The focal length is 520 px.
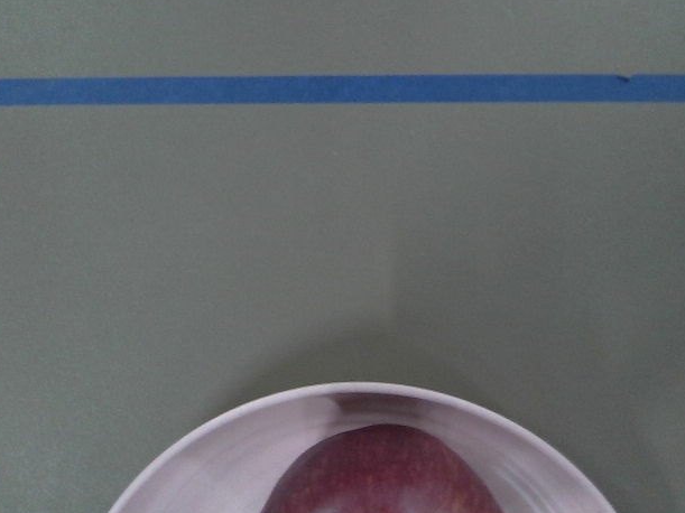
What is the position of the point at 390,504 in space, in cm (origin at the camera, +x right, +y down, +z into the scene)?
(1.2, 6.3, 13.1)

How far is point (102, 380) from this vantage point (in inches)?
7.82

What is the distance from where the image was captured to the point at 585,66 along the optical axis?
188 millimetres

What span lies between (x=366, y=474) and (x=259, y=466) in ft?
0.212

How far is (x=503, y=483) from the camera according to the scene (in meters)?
0.180

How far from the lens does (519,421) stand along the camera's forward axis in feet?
0.633

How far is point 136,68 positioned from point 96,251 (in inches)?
2.75

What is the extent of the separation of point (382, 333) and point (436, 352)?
0.021 m

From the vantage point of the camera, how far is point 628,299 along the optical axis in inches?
7.50

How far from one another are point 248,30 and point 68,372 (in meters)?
0.146

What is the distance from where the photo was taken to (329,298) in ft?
0.638

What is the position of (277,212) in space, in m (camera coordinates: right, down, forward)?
(-0.024, -0.016, 0.194)

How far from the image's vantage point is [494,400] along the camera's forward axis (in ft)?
0.634

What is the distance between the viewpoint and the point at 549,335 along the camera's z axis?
19.2 centimetres

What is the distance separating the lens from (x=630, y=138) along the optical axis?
0.188 m

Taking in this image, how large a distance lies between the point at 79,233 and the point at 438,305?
138 millimetres

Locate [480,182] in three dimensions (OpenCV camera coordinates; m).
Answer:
(0.051, -0.027, 0.191)

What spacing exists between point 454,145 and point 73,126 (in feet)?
0.467
